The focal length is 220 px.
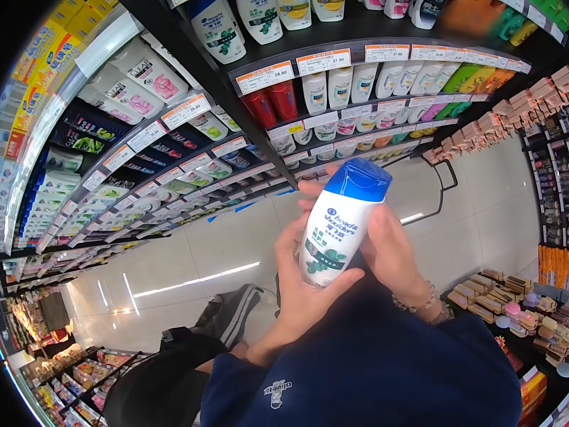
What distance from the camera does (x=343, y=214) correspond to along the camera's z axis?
186mm

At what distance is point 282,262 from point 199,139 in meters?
0.435

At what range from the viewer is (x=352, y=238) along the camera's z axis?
192 millimetres

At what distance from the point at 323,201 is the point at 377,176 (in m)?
0.055

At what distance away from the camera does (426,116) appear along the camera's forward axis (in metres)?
0.683

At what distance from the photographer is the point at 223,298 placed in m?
1.609

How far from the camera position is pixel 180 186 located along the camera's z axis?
0.790 meters

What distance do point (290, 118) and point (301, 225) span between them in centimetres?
40.2

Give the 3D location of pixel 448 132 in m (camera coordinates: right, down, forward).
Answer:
(0.826, -0.441, 0.839)

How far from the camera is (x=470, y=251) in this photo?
131.5cm

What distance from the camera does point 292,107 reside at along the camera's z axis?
1.616 feet

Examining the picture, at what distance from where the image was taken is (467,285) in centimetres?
111.7

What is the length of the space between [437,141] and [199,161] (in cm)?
120.5

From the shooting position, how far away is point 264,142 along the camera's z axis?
59.3 centimetres

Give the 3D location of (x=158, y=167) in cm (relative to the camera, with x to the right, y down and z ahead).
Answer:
(-36.8, -13.4, 54.8)

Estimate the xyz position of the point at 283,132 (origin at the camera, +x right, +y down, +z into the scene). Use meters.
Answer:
(-0.007, -0.222, 0.572)
